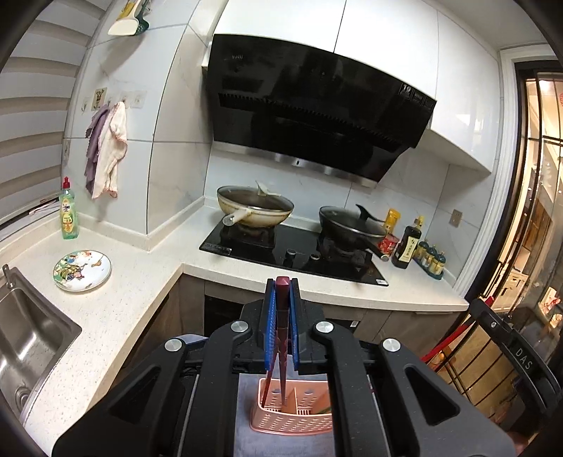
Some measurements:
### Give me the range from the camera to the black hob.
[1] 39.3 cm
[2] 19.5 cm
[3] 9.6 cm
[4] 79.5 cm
4

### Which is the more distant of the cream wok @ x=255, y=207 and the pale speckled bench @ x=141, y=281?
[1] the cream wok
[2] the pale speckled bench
1

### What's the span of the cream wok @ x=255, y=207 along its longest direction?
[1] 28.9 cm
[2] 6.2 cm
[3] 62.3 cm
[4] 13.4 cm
1

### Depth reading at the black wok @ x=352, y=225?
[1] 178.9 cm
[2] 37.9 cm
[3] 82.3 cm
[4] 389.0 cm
3

